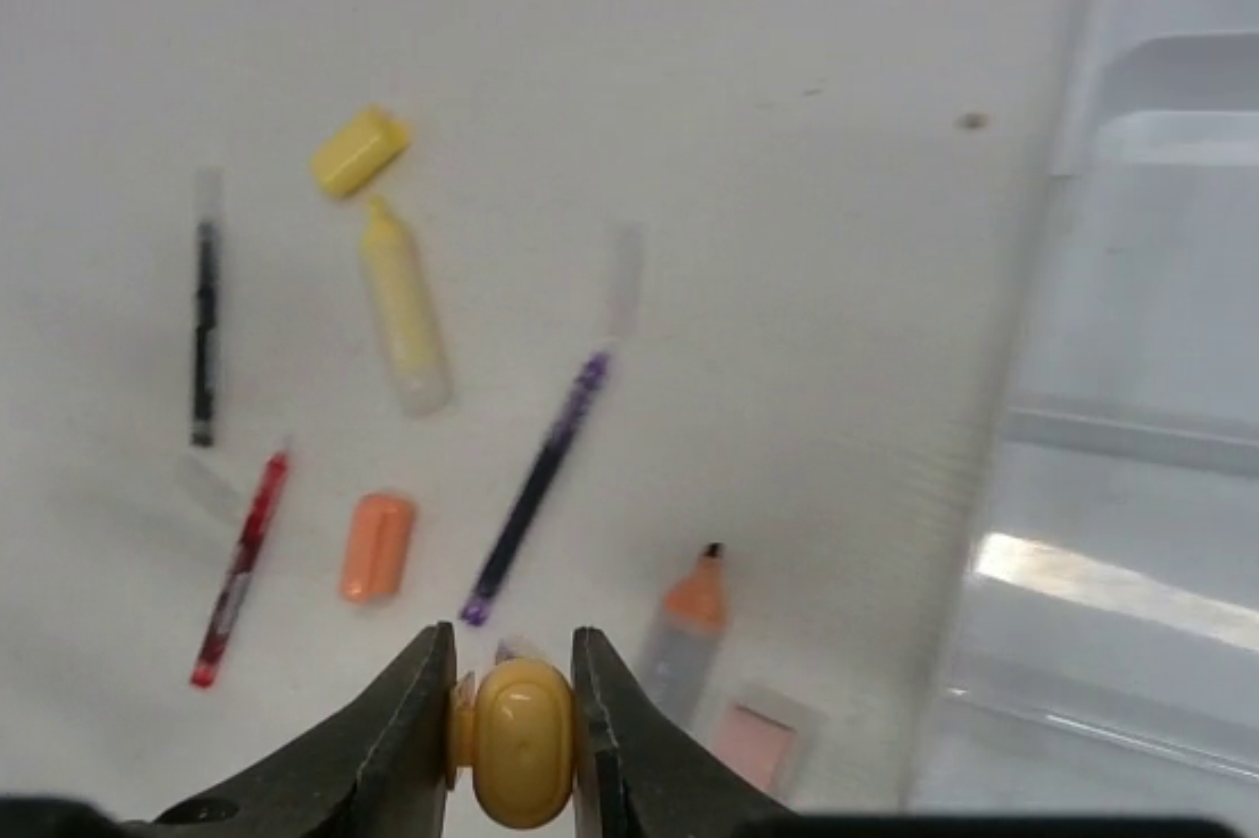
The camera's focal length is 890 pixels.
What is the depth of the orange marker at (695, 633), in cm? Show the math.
Physical span ≈ 2.4 cm
Opposite edges: (654, 619), (719, 642)
Apparent span = √((719 - 654)² + (642 - 619)²) = 69 px
Depth = focal length × physical span / apparent span = 890 × 2.4 / 69 = 31.0 cm
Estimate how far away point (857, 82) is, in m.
0.304
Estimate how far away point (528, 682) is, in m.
0.126
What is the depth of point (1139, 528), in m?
0.252
